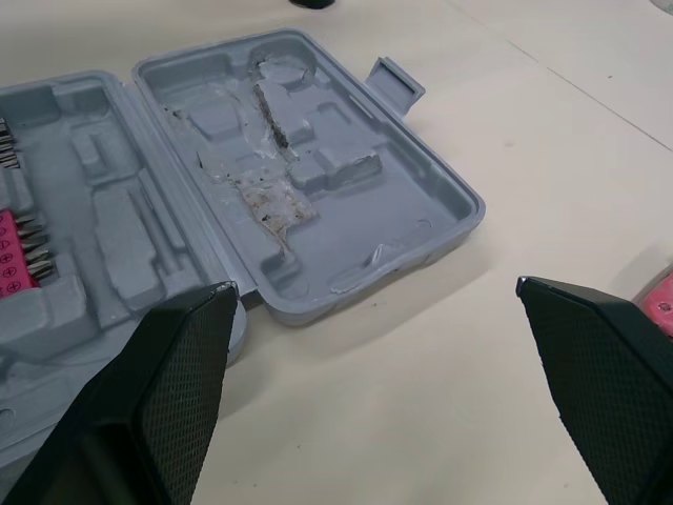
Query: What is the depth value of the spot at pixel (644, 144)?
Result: 11.5 in
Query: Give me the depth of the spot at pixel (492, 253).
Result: 8.5 in
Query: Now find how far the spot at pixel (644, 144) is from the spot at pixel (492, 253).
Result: 6.9 in
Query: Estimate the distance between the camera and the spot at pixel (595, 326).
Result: 2.9 in
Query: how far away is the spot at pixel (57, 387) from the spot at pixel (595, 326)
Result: 6.8 in
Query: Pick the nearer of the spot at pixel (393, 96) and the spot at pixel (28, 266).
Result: the spot at pixel (28, 266)
